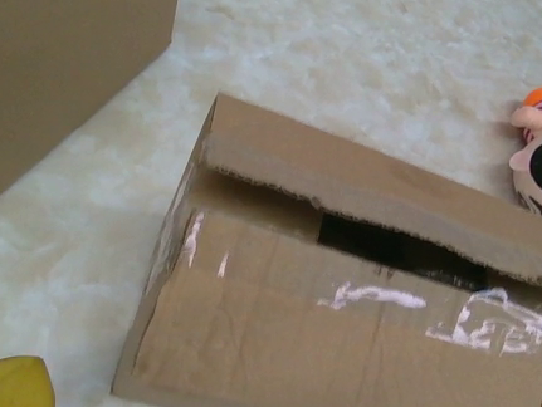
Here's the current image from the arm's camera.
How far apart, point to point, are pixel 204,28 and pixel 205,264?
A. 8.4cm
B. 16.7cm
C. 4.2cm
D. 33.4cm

D.

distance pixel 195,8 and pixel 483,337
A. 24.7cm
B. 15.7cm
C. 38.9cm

C.

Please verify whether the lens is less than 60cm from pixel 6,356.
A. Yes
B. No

A.

